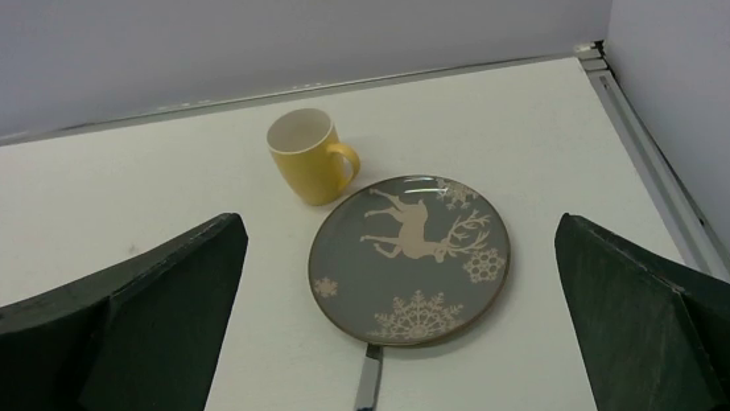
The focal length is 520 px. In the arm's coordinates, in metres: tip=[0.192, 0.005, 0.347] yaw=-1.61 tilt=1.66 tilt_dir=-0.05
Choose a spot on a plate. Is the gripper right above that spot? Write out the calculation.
Plate: at (409, 257)
Spot straight below the gripper: below the picture
Error right in the picture: about -0.047 m
Error up in the picture: about 0.227 m
Picture right, in the arm's axes = (cos(yaw), sin(yaw)) = (cos(-1.61), sin(-1.61)) = (-0.039, -0.999)
Picture up, in the arm's axes = (-sin(yaw), cos(yaw)) = (0.999, -0.039)
Move = error right * picture right + error up * picture up = -0.047 * (-0.039, -0.999) + 0.227 * (0.999, -0.039) = (0.229, 0.038) m
New position = tip + move = (0.192, 0.005) + (0.229, 0.038) = (0.421, 0.043) m
Length of the move = sqrt(0.229^2 + 0.038^2) = 0.232 m
Lined up (within 0.02 m)? 0.232 >= 0.02, so no
